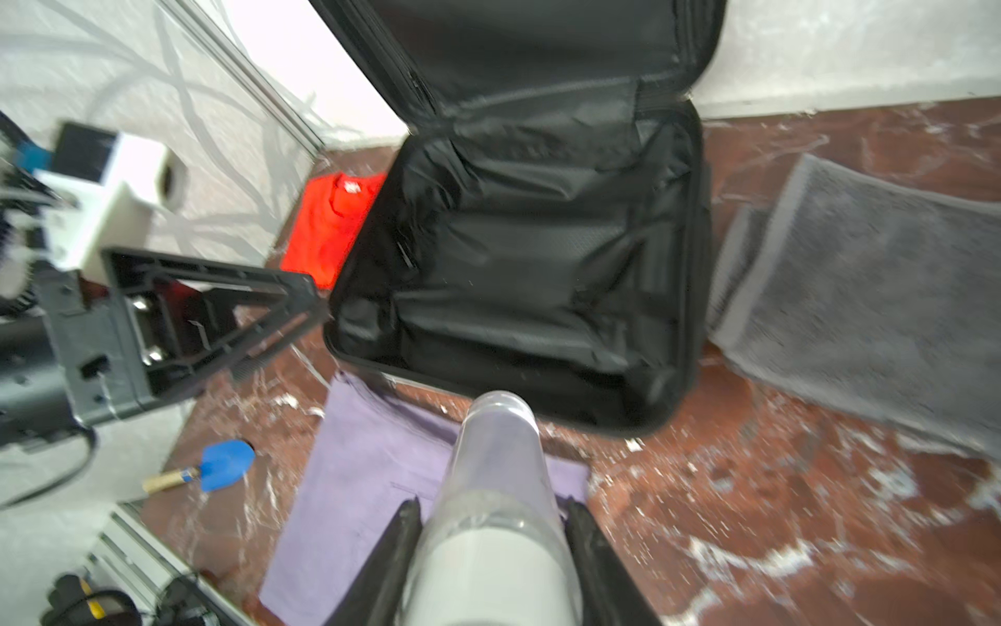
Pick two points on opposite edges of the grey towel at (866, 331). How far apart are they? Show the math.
Actual size ~ 20.0 cm
Edge pixels: (846, 411), (903, 187)
Size in the image = sqrt((903 - 846)**2 + (411 - 187)**2) = 231 px
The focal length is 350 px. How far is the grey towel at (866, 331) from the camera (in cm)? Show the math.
Depth = focal length * actual size / size in the image = 350 * 20.0 / 231 = 30.3 cm
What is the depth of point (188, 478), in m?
0.54
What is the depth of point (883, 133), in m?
0.37
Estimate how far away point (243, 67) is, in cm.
65.4
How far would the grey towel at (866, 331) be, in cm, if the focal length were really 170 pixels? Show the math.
Depth = focal length * actual size / size in the image = 170 * 20.0 / 231 = 14.7 cm
